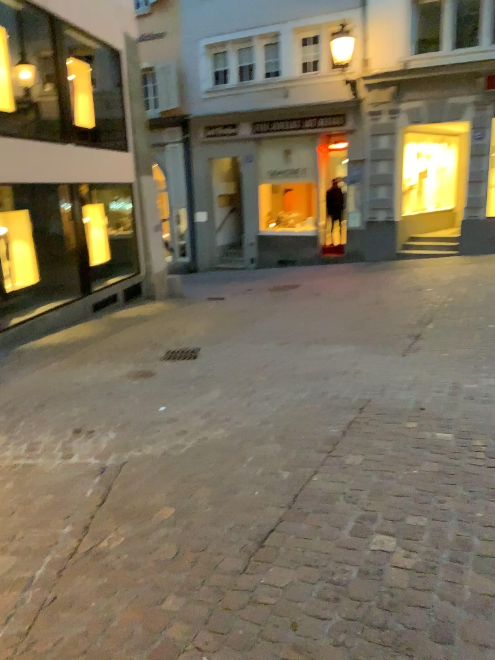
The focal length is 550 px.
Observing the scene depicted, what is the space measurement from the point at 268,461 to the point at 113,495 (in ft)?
2.81

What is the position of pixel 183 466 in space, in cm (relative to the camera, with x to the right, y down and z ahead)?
(-36, 83, 315)

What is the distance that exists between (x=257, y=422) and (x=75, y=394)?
1.81 meters

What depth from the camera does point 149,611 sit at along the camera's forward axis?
1.99 m

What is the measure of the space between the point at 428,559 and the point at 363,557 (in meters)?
0.24

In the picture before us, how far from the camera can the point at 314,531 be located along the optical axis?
7.71 ft

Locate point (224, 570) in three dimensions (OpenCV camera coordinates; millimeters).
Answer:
(-87, 974, 2164)

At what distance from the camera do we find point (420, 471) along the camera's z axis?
2.75m

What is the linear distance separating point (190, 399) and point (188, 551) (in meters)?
2.09

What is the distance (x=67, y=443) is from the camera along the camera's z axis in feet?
11.9

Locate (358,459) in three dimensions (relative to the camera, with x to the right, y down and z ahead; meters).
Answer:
(0.61, 0.74, 2.98)

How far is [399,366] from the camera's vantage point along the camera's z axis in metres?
4.59

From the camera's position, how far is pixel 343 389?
13.7 feet

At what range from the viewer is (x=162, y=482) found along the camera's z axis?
9.77 ft

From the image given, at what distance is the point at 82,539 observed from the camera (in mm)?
2494

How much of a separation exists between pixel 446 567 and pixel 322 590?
46 centimetres

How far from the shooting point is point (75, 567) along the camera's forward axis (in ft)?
7.52
